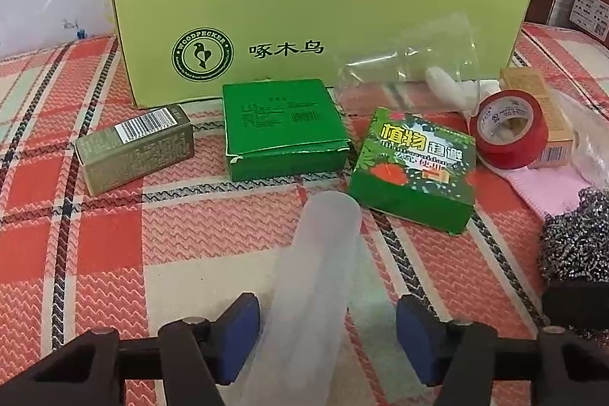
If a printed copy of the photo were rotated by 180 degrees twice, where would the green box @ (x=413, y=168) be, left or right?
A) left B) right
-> B
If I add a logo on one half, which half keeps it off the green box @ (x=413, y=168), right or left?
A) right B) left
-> B
